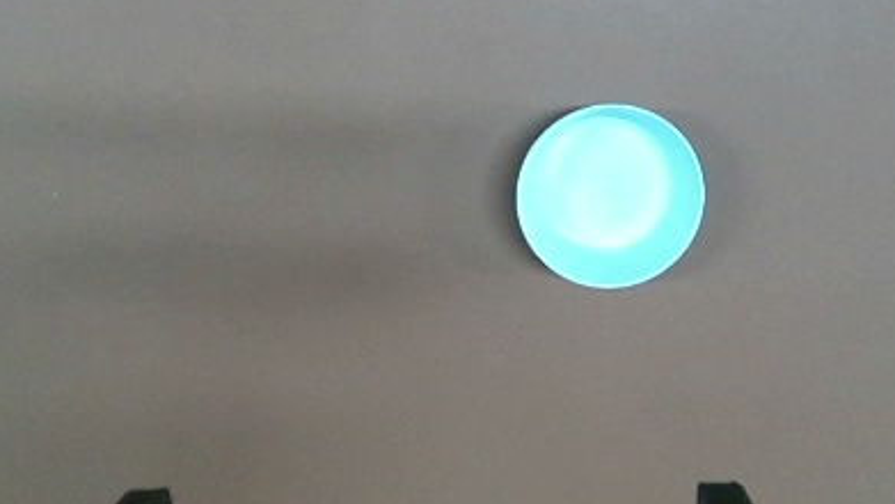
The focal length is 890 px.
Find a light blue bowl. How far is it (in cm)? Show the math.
Pixel: (610, 191)
Opposite edges: (518, 197), (703, 197)
Size in pixels = 703 - 518 = 185 px
Physical size ~ 12.0 cm
Distance from the camera = focal length * physical size / size in pixels = 890 * 12.0 / 185 = 57.7 cm
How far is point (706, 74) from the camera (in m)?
0.585
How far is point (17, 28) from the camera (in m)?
0.584
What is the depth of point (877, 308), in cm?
61.3
